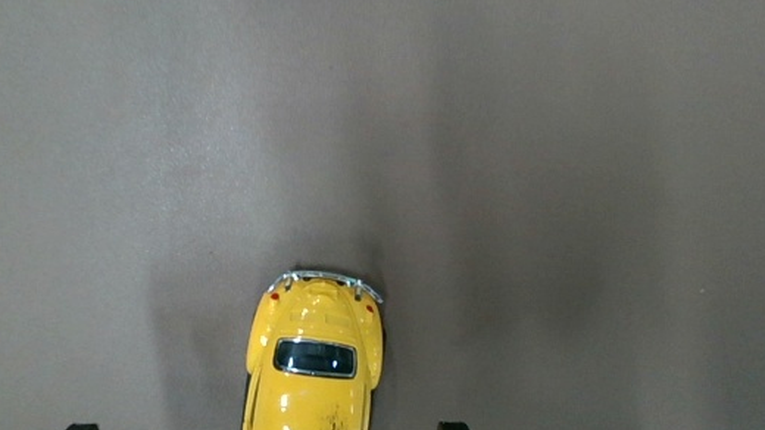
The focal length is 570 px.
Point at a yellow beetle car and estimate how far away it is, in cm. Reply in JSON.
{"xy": [317, 336], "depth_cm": 17.7}
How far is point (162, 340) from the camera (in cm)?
20.9
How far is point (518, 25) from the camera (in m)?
0.196
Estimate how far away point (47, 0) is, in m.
0.201
